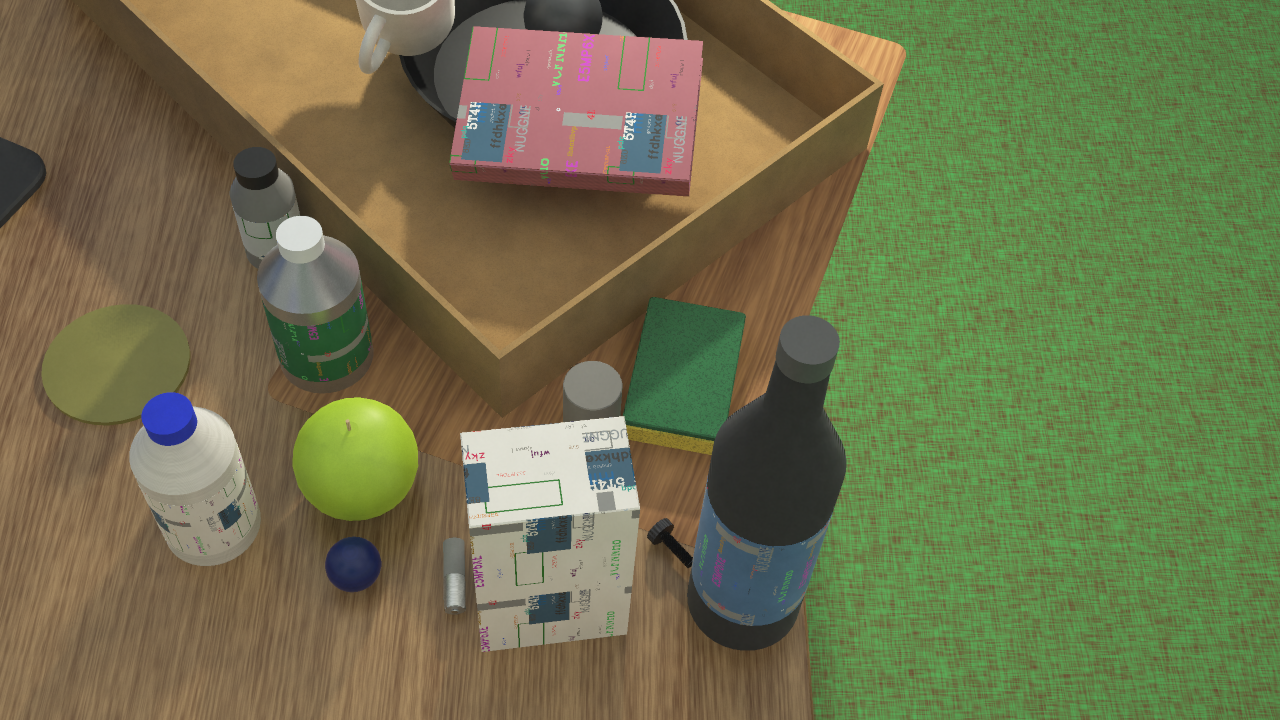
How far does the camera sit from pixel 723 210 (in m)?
1.077

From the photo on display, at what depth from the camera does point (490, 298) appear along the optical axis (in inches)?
42.92

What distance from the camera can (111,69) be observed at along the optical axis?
121.0 cm

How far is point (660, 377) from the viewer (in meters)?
1.029

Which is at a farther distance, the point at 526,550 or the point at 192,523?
the point at 192,523

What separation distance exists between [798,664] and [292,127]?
1.972 ft

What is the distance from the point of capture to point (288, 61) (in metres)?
1.221

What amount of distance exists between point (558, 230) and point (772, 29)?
25.6cm

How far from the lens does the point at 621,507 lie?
31.54 inches

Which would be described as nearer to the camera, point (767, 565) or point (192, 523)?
point (767, 565)

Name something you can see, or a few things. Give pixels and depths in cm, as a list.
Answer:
- bottle (194, 481): 87.7 cm
- bolt (666, 537): 97.2 cm

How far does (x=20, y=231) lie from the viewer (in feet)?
3.635

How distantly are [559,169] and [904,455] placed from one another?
1.036 meters

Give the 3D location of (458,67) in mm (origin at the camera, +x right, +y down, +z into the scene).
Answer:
(-155, -249, 1221)

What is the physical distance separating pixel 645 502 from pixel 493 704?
177mm

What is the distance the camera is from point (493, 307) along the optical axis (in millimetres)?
1086

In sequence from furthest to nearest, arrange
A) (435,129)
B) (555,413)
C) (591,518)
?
(435,129), (555,413), (591,518)

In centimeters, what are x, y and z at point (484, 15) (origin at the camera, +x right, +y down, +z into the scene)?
(-13.6, -30.2, 125.9)
